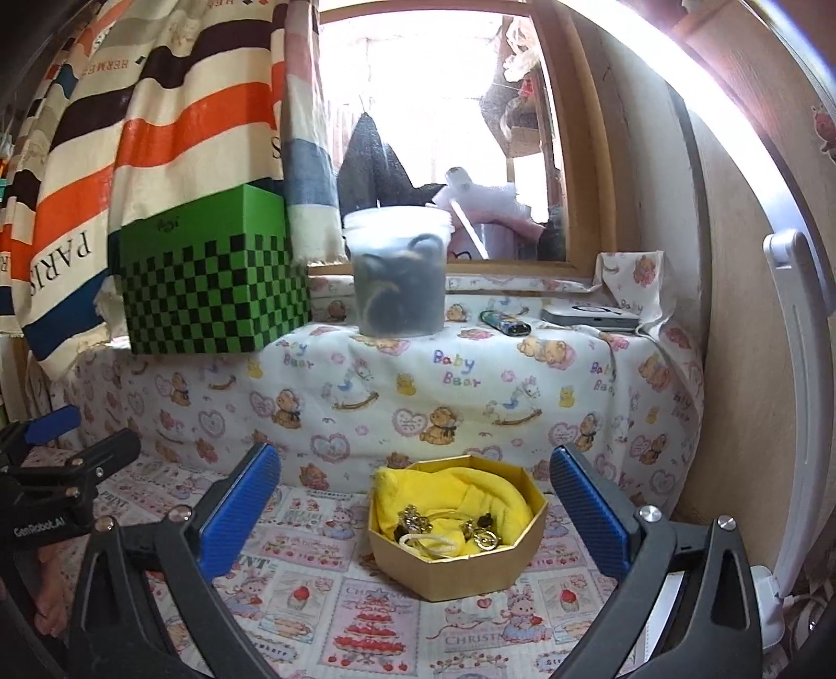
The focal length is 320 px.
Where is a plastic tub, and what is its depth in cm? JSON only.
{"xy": [398, 246], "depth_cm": 23.7}
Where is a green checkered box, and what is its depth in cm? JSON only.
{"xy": [210, 279], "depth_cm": 21.1}
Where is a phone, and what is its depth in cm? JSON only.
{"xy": [506, 324], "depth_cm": 25.9}
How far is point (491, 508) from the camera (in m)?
0.22
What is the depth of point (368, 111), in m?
0.61
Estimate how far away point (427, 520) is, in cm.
21.1
